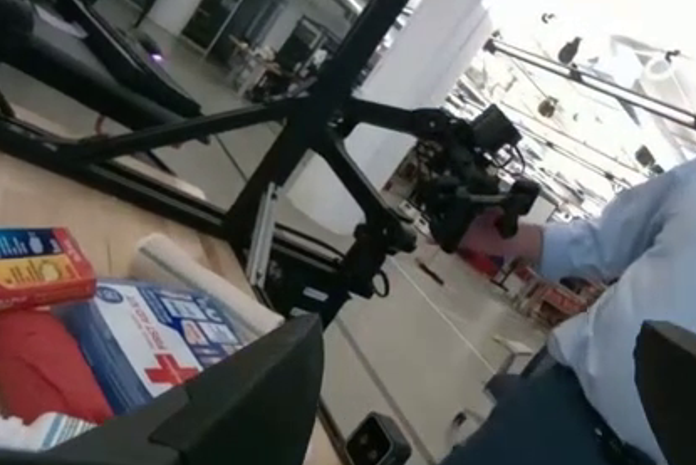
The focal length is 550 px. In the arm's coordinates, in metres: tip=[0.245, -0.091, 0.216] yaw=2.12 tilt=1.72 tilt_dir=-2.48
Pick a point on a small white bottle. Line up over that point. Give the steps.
Small white bottle: pixel (2, 432)
Where the gripper would land: below the image
Error right in the image ~ -0.119 m
Error up in the image ~ 0.139 m
Image right, in the arm's axes = (cos(yaw), sin(yaw)) = (cos(2.12), sin(2.12)) = (-0.522, 0.853)
Image up, in the arm's axes = (-sin(yaw), cos(yaw)) = (-0.853, -0.522)
Move = error right * image right + error up * image up = -0.119 * (-0.522, 0.853) + 0.139 * (-0.853, -0.522) = (-0.056, -0.174) m
Goal = tip + move = (0.245, -0.091) + (-0.056, -0.174) = (0.189, -0.265) m
Distance to move = sqrt((-0.056)**2 + (-0.174)**2) = 0.183 m
Lined up already (within 0.02 m)? 0.183 >= 0.02, so no
